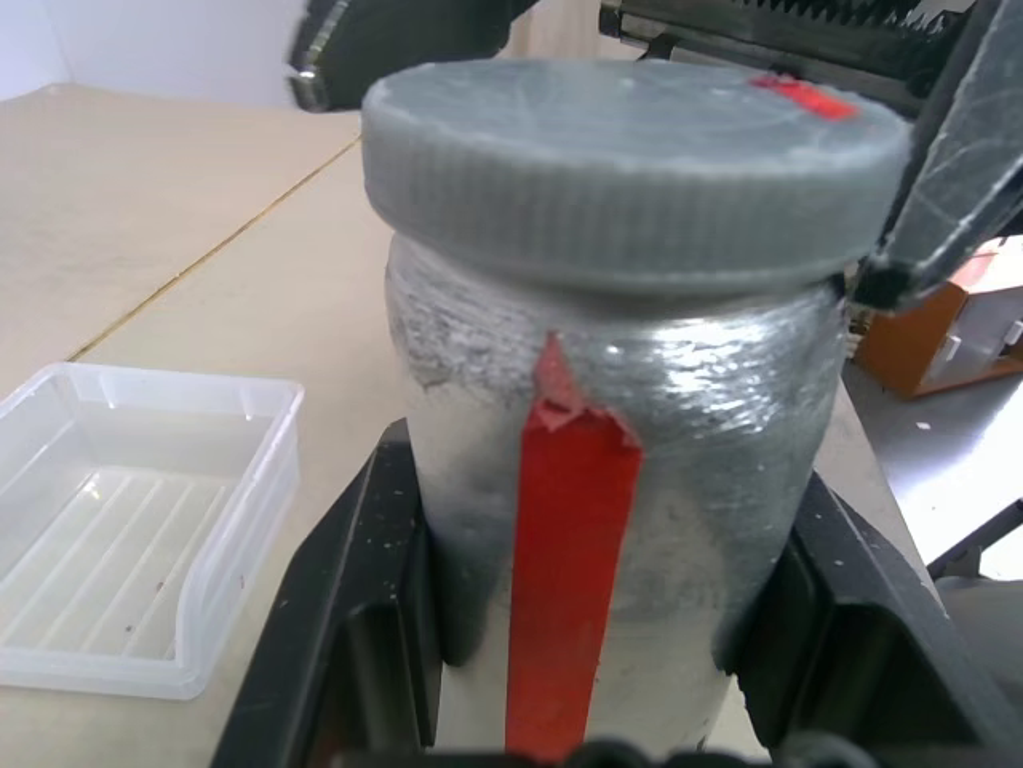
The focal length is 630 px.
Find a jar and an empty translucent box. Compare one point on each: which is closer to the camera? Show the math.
Jar: at (608, 530), depth ≈ 5.6 cm
Empty translucent box: at (146, 530), depth ≈ 22.6 cm
Comparison: 5.6 < 22.6
Closer to the camera: jar
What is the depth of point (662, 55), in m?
0.101
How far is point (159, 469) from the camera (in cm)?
24.7
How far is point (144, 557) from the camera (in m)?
0.216
